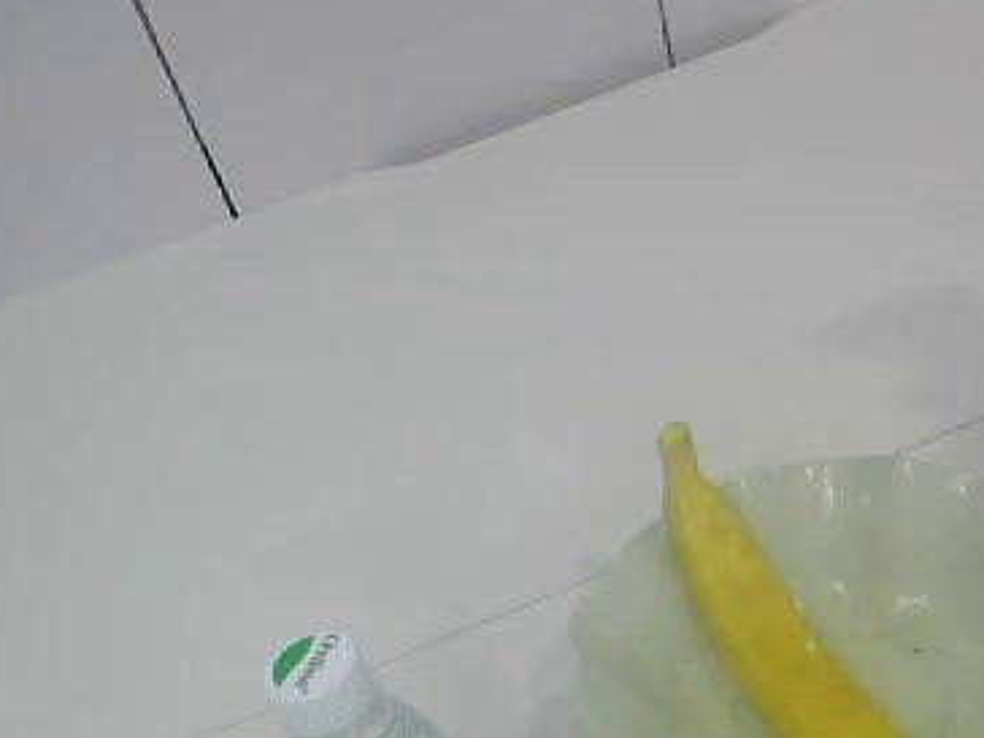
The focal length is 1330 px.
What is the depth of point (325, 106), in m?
1.078
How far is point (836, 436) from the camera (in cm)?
70.9
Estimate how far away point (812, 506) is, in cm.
60.7
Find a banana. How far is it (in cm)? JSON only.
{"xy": [817, 712], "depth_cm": 52.3}
